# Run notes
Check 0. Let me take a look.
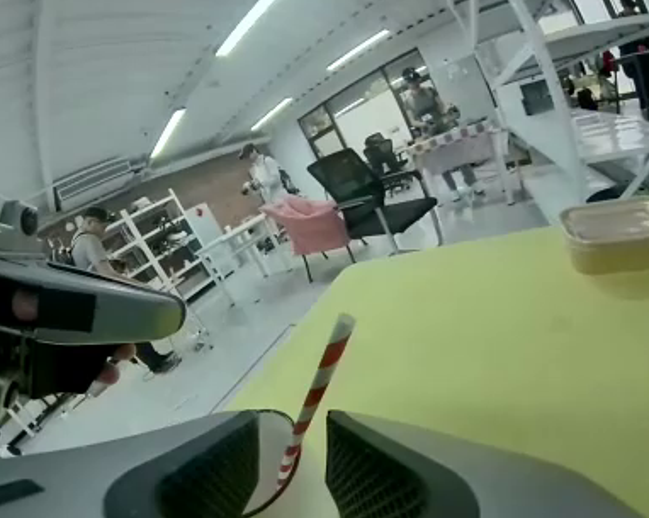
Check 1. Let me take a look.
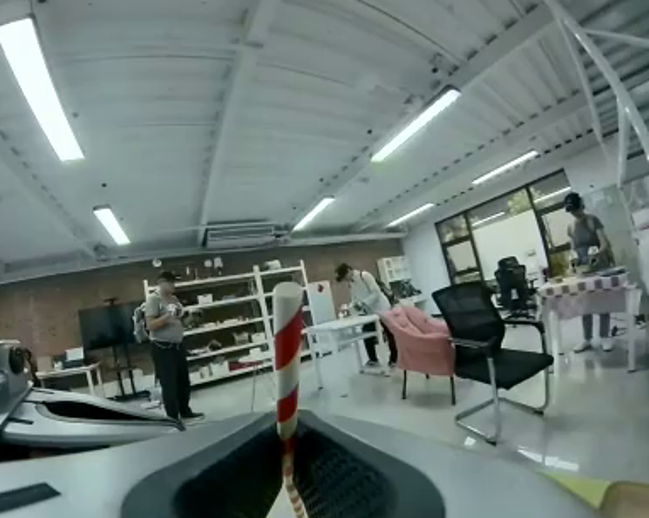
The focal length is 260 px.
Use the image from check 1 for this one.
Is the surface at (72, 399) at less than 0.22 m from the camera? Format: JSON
{"result": true}
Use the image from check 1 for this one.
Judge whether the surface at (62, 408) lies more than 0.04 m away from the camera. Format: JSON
{"result": true}
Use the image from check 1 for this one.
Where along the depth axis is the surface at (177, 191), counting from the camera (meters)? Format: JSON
{"result_m": 3.07}
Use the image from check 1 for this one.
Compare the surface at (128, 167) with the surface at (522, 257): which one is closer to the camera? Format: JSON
{"result": "surface at (128, 167)"}
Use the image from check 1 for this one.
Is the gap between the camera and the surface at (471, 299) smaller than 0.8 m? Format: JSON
{"result": false}
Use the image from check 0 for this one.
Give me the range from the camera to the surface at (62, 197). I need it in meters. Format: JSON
{"result_m": 2.59}
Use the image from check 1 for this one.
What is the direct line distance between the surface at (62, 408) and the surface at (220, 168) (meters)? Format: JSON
{"result_m": 2.92}
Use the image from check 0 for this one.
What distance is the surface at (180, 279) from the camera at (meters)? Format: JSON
{"result_m": 4.08}
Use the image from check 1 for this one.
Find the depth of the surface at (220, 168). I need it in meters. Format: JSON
{"result_m": 2.61}
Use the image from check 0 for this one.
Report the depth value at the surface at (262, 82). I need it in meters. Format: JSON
{"result_m": 4.11}
